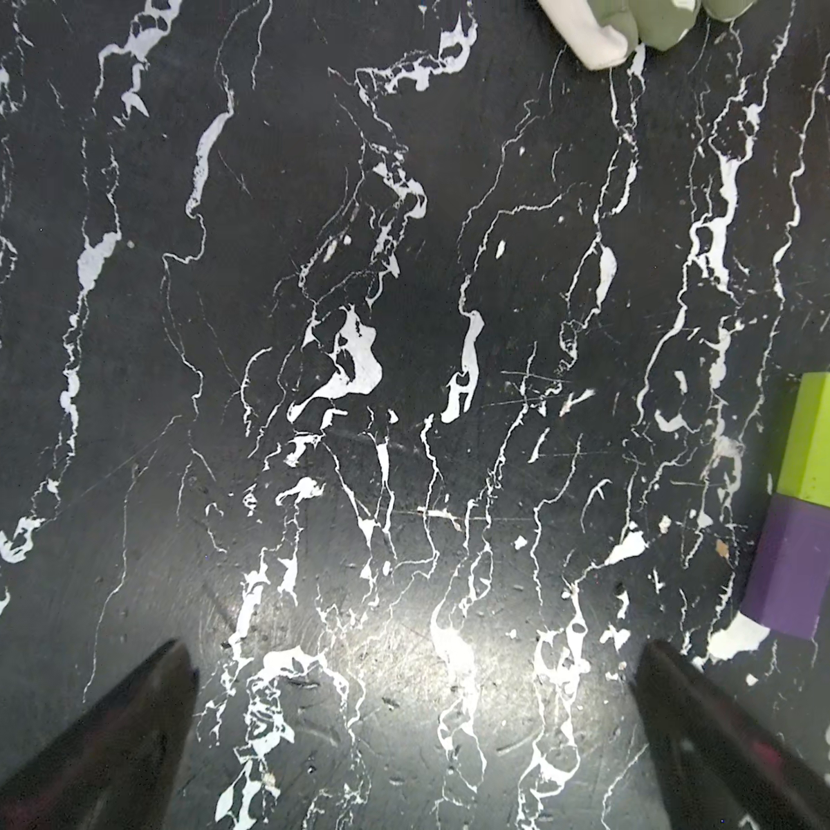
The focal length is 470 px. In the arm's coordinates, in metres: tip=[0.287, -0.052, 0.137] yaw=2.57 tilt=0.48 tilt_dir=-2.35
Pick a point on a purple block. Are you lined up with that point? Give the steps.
Purple block: pixel (794, 570)
Where the gripper would land: (396, 519)
Gap right in the picture ~ 0.192 m
Gap up in the picture ~ -0.025 m
Picture right, in the arm's axes = (cos(yaw), sin(yaw)) = (cos(2.57), sin(2.57)) = (-0.841, 0.541)
Picture up, in the arm's axes = (-sin(yaw), cos(yaw)) = (-0.541, -0.841)
Move = gap right * picture right + gap up * picture up = 0.192 * (-0.841, 0.541) + (-0.025) * (-0.541, -0.841) = (-0.148, 0.125) m
Target = tip + move = (0.287, -0.052) + (-0.148, 0.125) = (0.139, 0.073) m
Length of the move = sqrt((-0.148)**2 + 0.125**2) = 0.194 m
Lined up (within 0.02 m)? 0.194 >= 0.02, so no
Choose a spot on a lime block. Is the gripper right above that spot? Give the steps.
Lime block: pixel (825, 442)
Where the gripper would land: (396, 519)
Gap right in the picture ~ 0.208 m
Gap up in the picture ~ 0.034 m
Picture right, in the arm's axes = (cos(yaw), sin(yaw)) = (cos(2.57), sin(2.57)) = (-0.841, 0.541)
Picture up, in the arm's axes = (-sin(yaw), cos(yaw)) = (-0.541, -0.841)
Move = gap right * picture right + gap up * picture up = 0.208 * (-0.841, 0.541) + 0.034 * (-0.541, -0.841) = (-0.193, 0.084) m
Target = tip + move = (0.287, -0.052) + (-0.193, 0.084) = (0.094, 0.032) m
Length of the move = sqrt((-0.193)**2 + 0.084**2) = 0.210 m
Lined up (within 0.02 m)? 0.210 >= 0.02, so no
